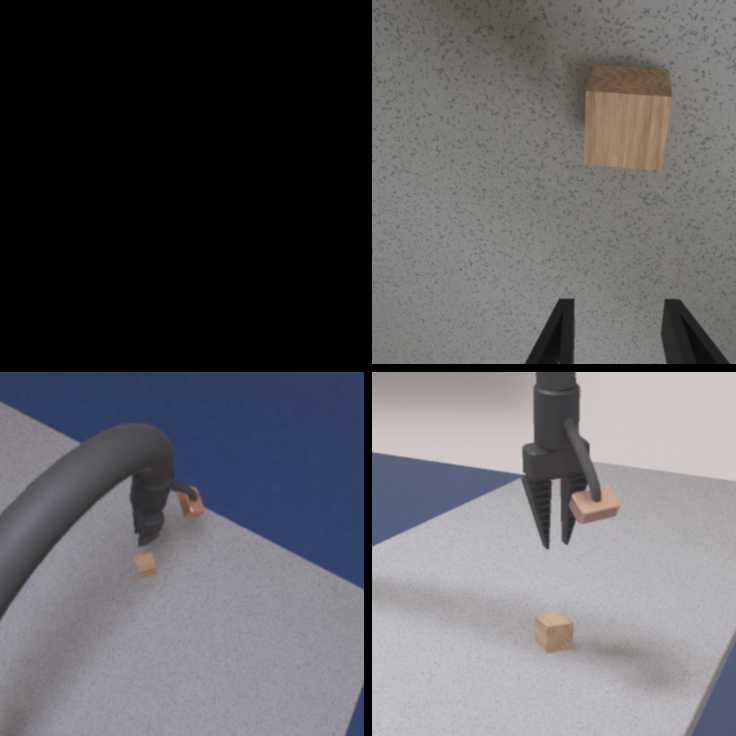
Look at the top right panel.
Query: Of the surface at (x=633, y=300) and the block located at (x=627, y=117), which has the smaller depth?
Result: the block located at (x=627, y=117)
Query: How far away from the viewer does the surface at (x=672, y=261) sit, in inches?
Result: 12.1 in
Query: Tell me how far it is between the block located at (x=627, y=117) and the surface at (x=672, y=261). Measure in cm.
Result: 15.2 cm
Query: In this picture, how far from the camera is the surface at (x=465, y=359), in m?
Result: 0.437 m
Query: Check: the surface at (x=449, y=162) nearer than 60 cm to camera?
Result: yes
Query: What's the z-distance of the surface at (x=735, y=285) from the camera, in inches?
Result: 12.1 in
